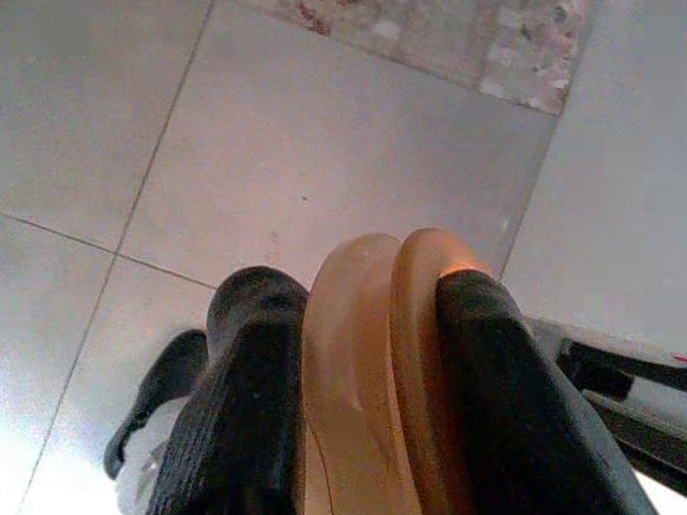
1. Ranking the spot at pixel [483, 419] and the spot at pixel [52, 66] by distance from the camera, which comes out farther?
The spot at pixel [52, 66]
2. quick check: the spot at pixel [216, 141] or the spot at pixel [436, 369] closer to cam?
The spot at pixel [436, 369]
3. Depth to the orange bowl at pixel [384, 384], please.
0.068 meters
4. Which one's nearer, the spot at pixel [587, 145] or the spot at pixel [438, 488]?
The spot at pixel [438, 488]
